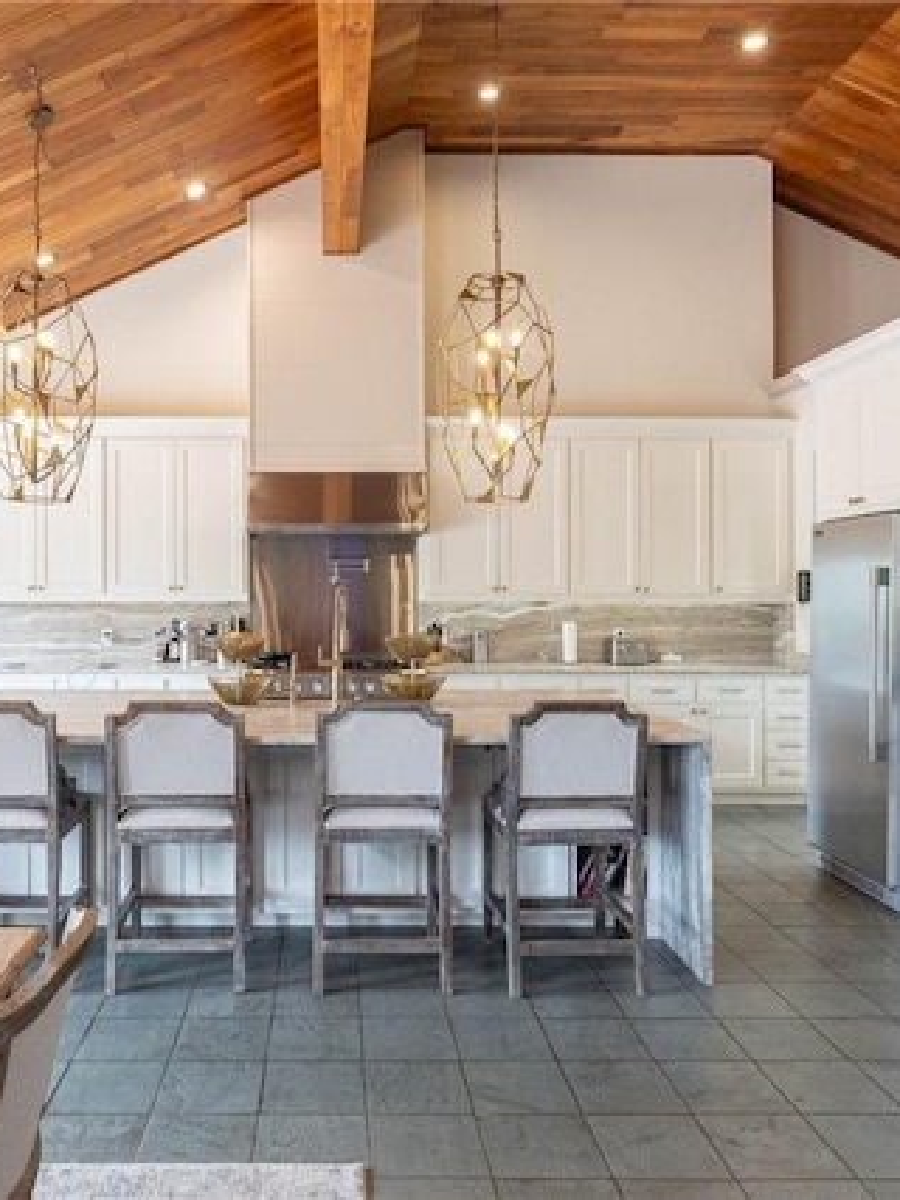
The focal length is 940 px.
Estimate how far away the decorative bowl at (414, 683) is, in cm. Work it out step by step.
Endpoints: (383, 678), (445, 681)
Physical span ≈ 25.4 cm
Span in the image = √((445 − 383)² + (681 − 678)²) = 62 px
Distance from the camera = focal length × physical span / span in the image = 940 × 25.4 / 62 = 385.1 cm
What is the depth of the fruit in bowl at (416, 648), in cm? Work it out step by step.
Endpoints: (386, 650), (440, 646)
Physical span ≈ 22.6 cm
Span in the image = √((440 − 386)² + (650 − 646)²) = 54 px
Distance from the camera = focal length × physical span / span in the image = 940 × 22.6 / 54 = 393.4 cm
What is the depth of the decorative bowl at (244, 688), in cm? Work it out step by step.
Endpoints: (209, 687), (272, 680)
Physical span ≈ 26.2 cm
Span in the image = √((272 − 209)² + (687 − 680)²) = 63 px
Distance from the camera = focal length × physical span / span in the image = 940 × 26.2 / 63 = 390.9 cm
